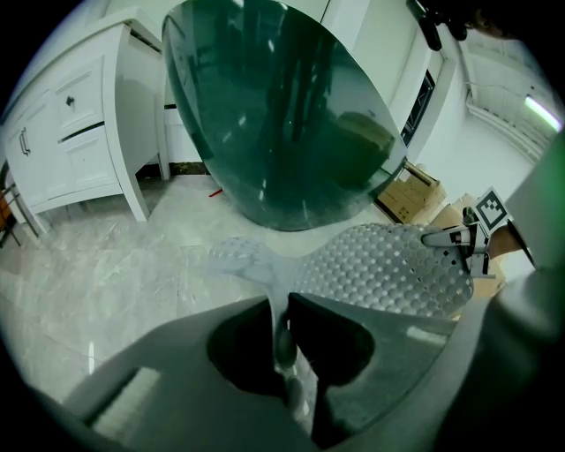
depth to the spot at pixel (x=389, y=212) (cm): 101.9
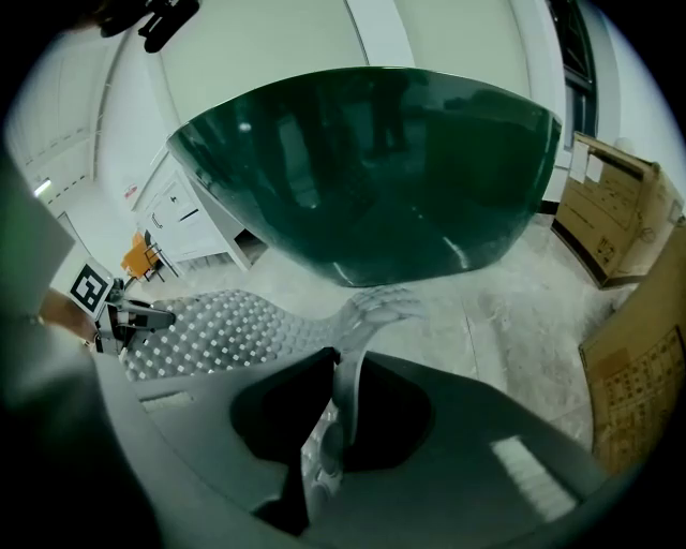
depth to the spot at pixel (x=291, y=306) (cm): 56.0
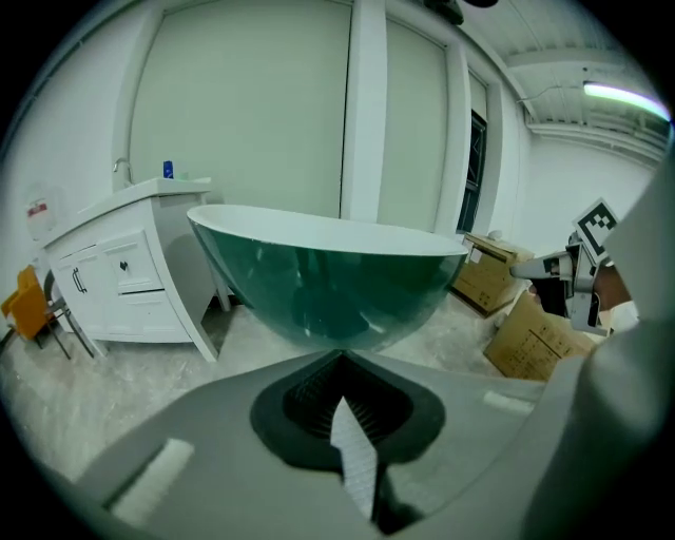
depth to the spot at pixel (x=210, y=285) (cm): 74.0
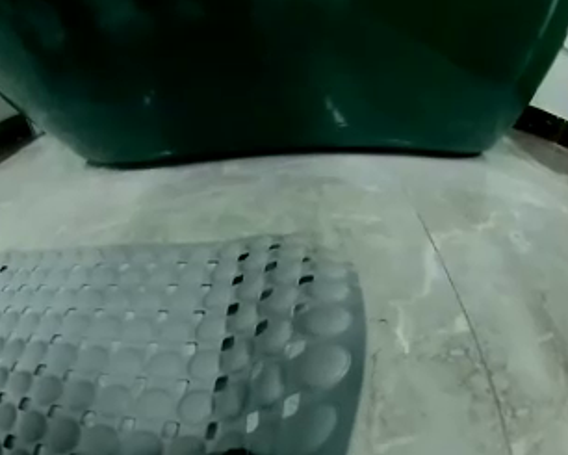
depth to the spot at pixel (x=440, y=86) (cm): 33.6
